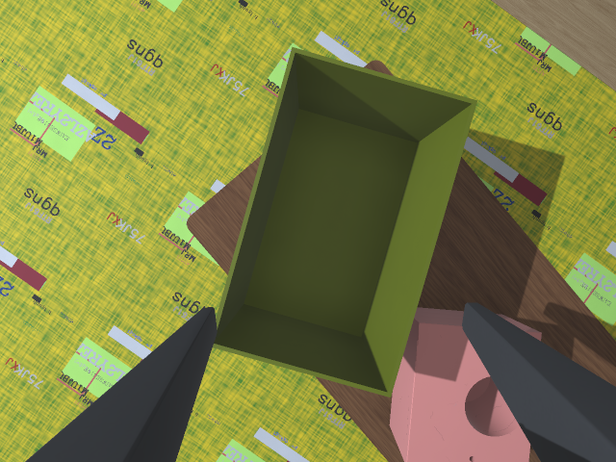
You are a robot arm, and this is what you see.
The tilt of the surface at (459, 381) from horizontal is 0°.
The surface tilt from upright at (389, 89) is 0°.
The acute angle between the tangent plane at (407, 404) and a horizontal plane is 89°.
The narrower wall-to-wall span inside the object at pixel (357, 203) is 10.9 cm.
